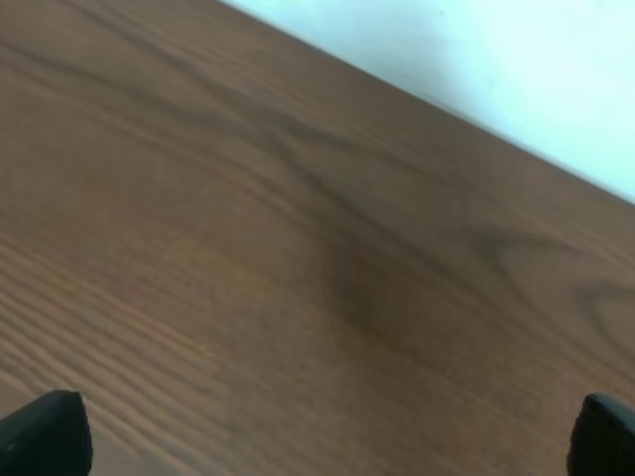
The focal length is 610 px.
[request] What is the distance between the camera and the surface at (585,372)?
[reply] From the viewpoint of this photo, the surface at (585,372) is 44.2 centimeters away.
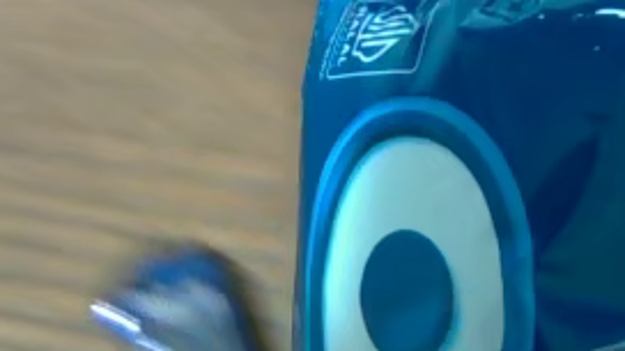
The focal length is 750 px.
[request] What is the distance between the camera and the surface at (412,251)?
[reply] From the viewpoint of this photo, the surface at (412,251) is 6.6 centimeters away.
